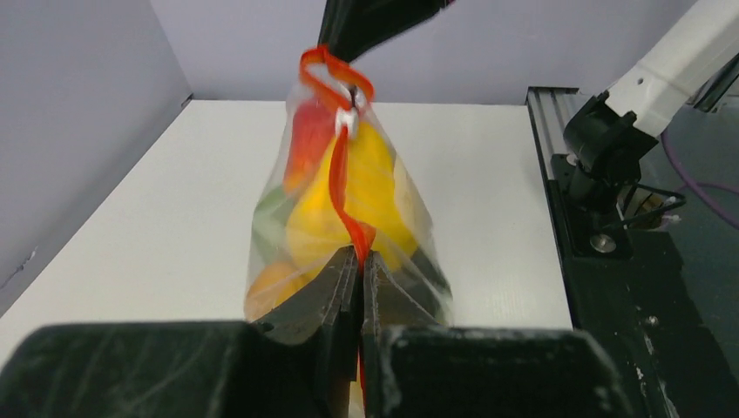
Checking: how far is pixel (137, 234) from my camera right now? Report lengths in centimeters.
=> 55.9 cm
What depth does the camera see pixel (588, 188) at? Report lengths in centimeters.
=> 49.3 cm
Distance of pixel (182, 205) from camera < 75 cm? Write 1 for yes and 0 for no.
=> 1
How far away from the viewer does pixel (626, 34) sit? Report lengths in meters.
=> 0.647 m
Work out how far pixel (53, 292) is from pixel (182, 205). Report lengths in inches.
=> 7.7 in
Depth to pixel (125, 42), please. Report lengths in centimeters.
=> 67.3 cm
